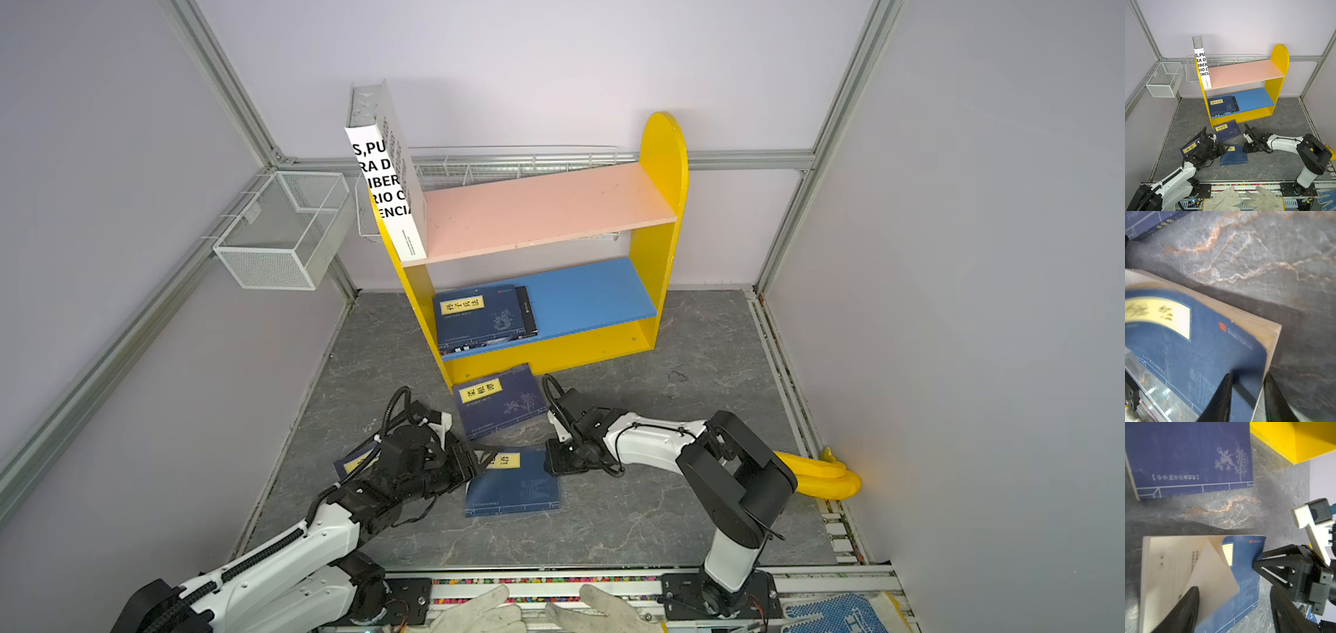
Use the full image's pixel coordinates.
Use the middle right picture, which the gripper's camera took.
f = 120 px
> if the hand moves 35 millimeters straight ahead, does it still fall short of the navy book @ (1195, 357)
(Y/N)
N
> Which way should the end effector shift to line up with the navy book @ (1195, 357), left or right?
left
